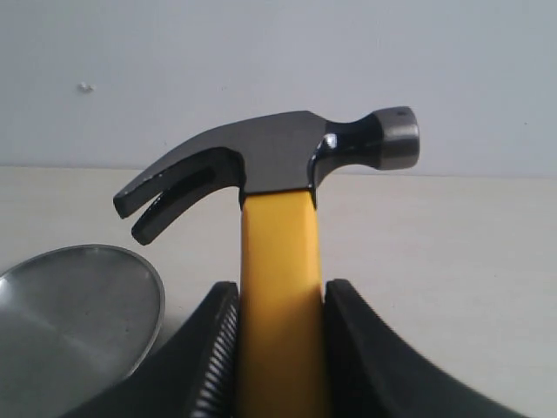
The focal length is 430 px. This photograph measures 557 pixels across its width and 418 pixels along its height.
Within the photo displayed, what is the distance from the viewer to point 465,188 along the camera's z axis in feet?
1.83

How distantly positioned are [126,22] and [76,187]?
0.821 feet

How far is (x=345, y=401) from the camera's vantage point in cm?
8.7

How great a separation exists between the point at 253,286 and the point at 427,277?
1.267ft

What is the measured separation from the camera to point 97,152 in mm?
639

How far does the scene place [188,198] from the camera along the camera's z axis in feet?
0.48

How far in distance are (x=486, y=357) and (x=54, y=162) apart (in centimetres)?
62.5

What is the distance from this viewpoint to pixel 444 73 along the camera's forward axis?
49.7cm

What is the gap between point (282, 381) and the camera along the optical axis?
8.8cm

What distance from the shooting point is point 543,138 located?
0.53 m

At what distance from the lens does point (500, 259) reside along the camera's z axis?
0.46 metres

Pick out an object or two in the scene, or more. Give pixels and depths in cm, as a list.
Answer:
- plate (70, 321): 43.2 cm

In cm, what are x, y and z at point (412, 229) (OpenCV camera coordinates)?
(15.9, 4.3, 50.3)

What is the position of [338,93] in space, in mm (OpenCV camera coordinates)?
(77, -122, 529)

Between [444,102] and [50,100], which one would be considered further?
[50,100]

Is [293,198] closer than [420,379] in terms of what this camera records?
No

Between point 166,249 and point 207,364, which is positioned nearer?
point 207,364

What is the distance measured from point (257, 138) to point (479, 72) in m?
0.45
